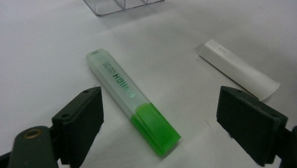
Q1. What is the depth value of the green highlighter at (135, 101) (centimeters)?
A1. around 13.4 centimeters

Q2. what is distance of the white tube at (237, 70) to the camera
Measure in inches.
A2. around 6.7 inches

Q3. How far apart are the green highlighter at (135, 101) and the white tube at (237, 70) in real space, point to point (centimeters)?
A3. around 12.1 centimeters

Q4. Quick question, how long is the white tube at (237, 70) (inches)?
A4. around 4.0 inches

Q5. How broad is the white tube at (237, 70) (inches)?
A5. around 0.9 inches

